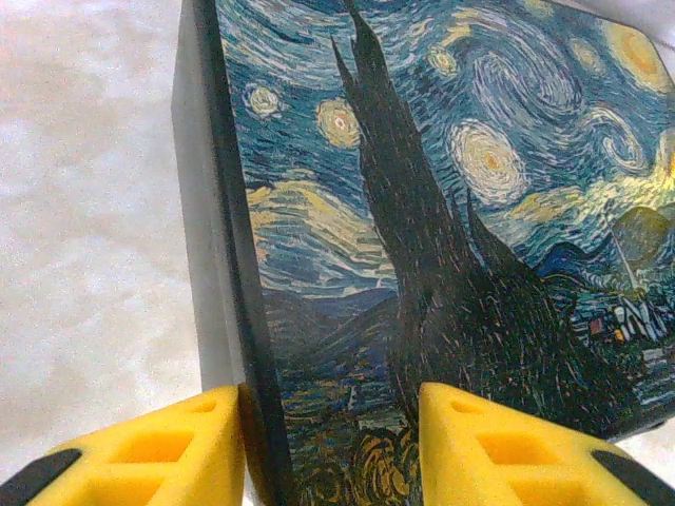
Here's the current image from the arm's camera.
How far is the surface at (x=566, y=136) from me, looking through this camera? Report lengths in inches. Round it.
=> approximately 6 in
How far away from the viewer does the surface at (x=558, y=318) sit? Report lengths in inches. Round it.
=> approximately 5 in
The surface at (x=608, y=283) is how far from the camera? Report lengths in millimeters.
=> approximately 142 mm
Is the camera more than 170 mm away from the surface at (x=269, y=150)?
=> no
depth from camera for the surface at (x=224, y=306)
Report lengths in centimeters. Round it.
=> approximately 10 cm
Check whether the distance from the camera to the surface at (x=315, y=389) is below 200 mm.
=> yes
